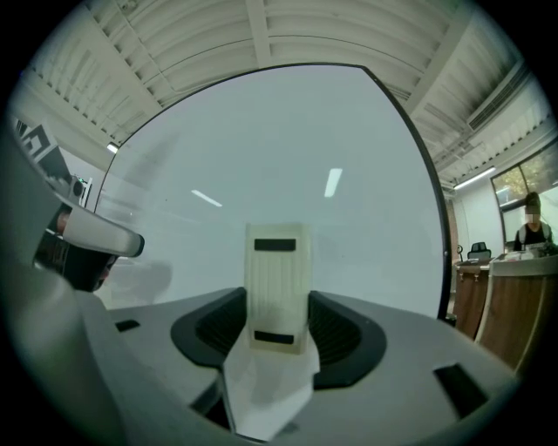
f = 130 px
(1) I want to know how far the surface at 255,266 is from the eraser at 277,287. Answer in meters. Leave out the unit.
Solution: 0.023
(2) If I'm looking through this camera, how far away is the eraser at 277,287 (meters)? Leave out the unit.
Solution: 0.091
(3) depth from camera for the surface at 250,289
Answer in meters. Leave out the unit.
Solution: 0.094
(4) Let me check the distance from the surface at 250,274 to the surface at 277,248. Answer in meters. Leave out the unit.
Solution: 0.030
